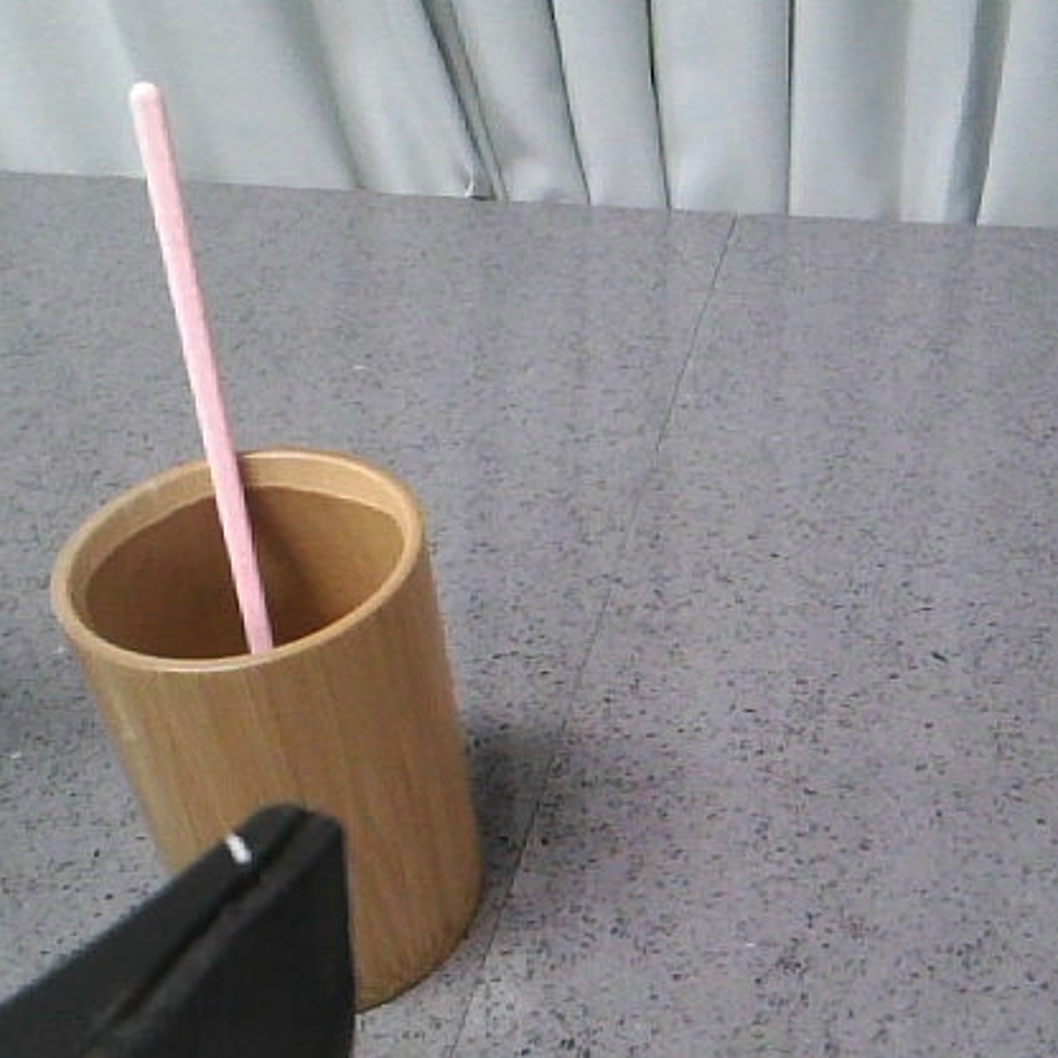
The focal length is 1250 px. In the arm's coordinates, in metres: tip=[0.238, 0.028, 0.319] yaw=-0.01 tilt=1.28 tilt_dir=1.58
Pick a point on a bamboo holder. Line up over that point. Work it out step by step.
Bamboo holder: pixel (309, 728)
Going straight down, the gripper lands: below the picture
Error right in the picture ≈ -0.091 m
Error up in the picture ≈ 0.121 m
Picture right, in the arm's axes = (cos(yaw), sin(yaw)) = (cos(-0.01), sin(-0.01)) = (1.000, -0.010)
Picture up, in the arm's axes = (-sin(yaw), cos(yaw)) = (0.010, 1.000)
Move = error right * picture right + error up * picture up = -0.091 * (1.000, -0.010) + 0.121 * (0.010, 1.000) = (-0.090, 0.122) m
Goal = tip + move = (0.238, 0.028) + (-0.090, 0.122) = (0.148, 0.150) m
Distance to move = sqrt((-0.090)^2 + 0.122^2) = 0.152 m
Lined up to begin with (within 0.02 m)? 0.152 >= 0.02, so no
